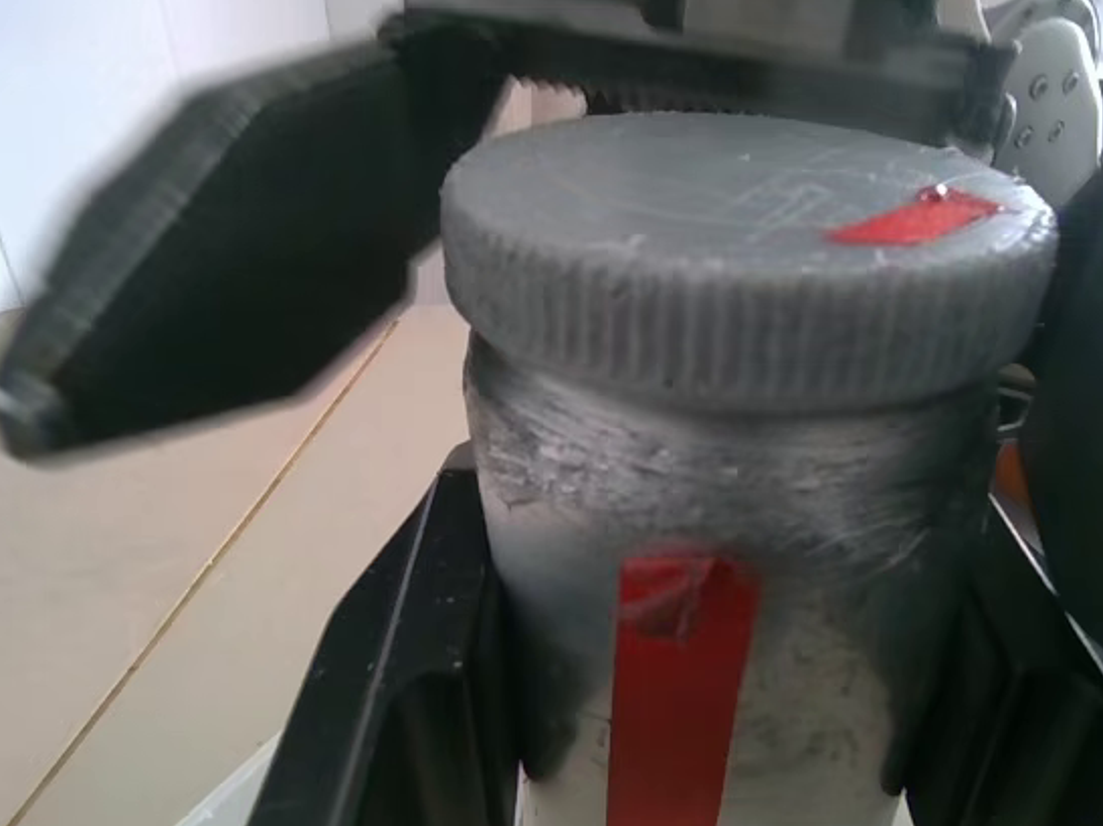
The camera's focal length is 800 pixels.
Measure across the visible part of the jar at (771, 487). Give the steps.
True span ~ 4.0 cm
Opposite edges: (481, 496), (985, 481)
Span in pixels = sqrt((985 - 481)**2 + (496 - 481)**2) = 504 px
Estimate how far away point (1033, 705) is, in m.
0.061
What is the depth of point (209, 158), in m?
0.059
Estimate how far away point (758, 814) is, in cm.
6.7
